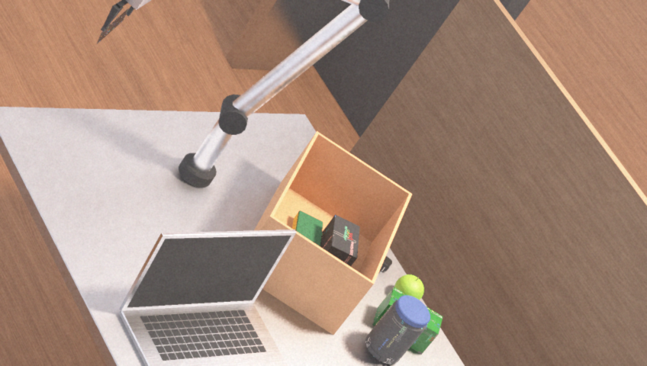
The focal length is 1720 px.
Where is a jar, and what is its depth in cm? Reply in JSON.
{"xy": [397, 329], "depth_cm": 364.7}
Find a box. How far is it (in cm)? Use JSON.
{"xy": [341, 239], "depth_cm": 380.5}
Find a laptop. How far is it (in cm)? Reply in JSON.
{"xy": [204, 299], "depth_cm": 350.6}
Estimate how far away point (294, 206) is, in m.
3.942
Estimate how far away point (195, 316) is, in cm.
348.5
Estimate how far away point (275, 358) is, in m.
3.519
